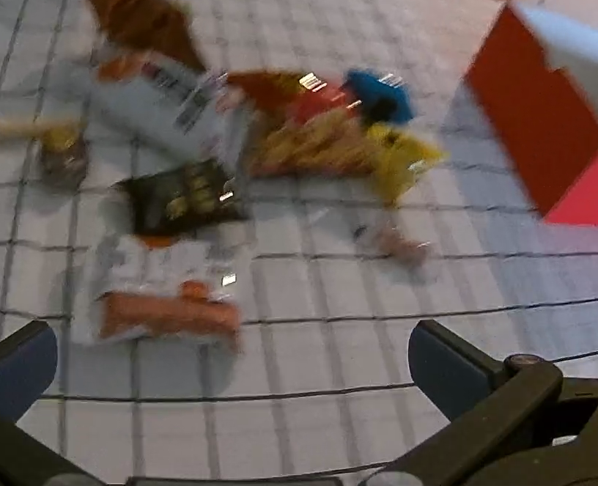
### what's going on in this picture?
a dark gripper is held over a white cloth with a dark grid pattern, where various snack packets and wrapped sweets are scattered near a red box.

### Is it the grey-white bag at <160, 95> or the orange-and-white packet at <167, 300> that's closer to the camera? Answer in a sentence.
In the comparison between the grey-white bag at <160, 95> and the orange-and-white packet at <167, 300>, the closer to the camera is the orange-and-white packet.

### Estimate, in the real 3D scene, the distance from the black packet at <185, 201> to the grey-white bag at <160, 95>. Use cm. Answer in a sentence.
The direct distance between the black packet at <185, 201> and the grey-white bag at <160, 95> works out to 9.2 centimetres.

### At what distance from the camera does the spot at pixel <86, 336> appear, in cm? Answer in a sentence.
The estimated depth of the spot at pixel <86, 336> from the camera is 28.5 centimetres.

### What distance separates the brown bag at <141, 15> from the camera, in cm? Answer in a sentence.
The photo places the brown bag at <141, 15> at a depth of 37.6 centimetres.

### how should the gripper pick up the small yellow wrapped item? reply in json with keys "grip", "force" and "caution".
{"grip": "pinch it across the middle from above", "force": "light", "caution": "other packets sit right beside it, so avoid catching them too"}

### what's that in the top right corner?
it's a red box, partly cut off by the edge of the picture.

